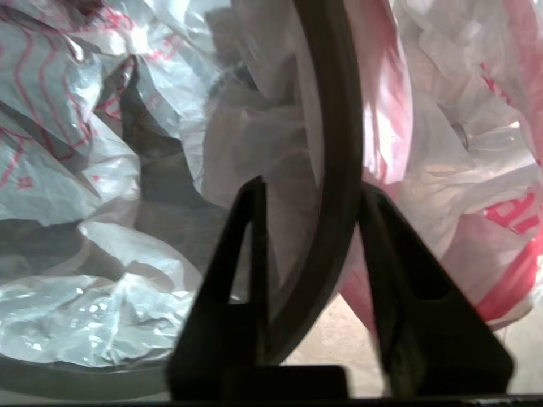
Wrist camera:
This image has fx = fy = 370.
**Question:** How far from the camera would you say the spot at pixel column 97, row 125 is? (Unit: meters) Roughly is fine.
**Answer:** 0.26

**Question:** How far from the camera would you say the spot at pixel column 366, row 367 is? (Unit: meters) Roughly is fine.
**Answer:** 0.52

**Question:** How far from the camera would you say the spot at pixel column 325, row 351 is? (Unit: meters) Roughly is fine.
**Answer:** 0.52

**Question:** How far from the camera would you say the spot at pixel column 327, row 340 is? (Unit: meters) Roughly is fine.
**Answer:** 0.52

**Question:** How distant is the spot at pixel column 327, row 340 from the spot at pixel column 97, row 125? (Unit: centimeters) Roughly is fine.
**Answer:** 41

